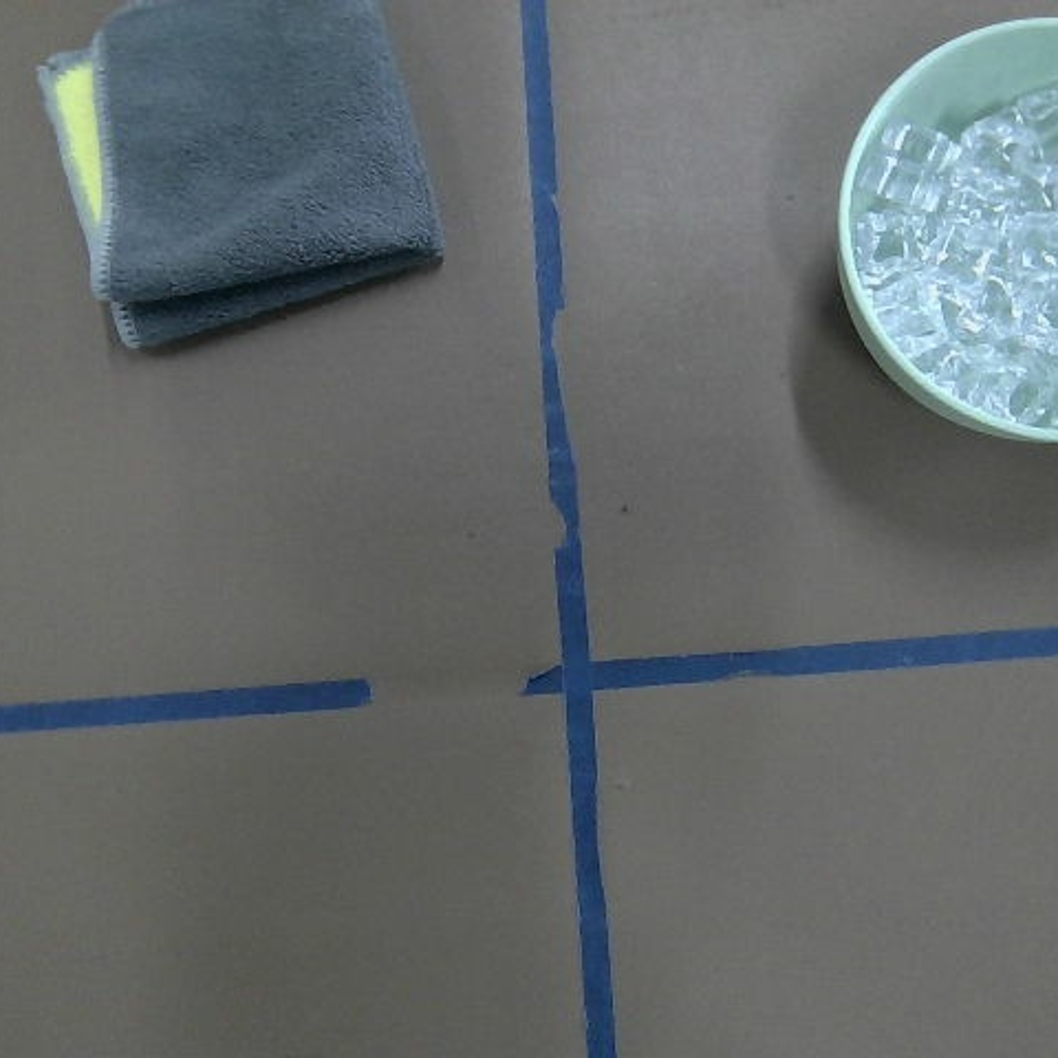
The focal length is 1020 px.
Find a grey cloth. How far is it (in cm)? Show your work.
Pixel: (258, 142)
Edges: (103, 186), (406, 100)
Size in the image = sqrt((406 - 103)^2 + (186 - 100)^2) = 315 px
Physical size ≈ 11.4 cm
Distance from the camera = focal length * physical size / size in the image = 1020 * 11.4 / 315 = 36.9 cm
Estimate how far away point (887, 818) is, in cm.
34.2
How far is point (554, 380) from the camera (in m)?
0.368
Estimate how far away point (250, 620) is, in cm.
36.0
